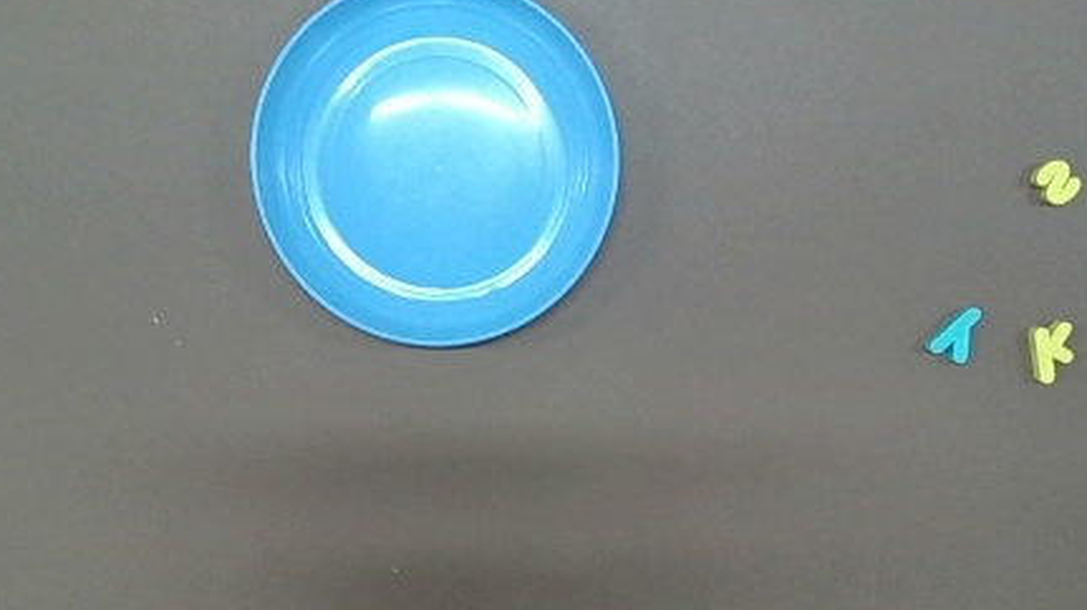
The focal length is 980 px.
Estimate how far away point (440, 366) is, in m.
0.564
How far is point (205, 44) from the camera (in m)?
0.536
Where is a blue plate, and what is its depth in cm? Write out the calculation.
Pixel: (437, 134)
Edge pixels: (303, 27), (567, 290)
Apparent size = sqrt((567 - 303)^2 + (290 - 27)^2) = 373 px
True size ≈ 19.8 cm
Distance from the camera = focal length * true size / apparent size = 980 * 19.8 / 373 = 52.0 cm
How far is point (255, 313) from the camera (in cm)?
55.9
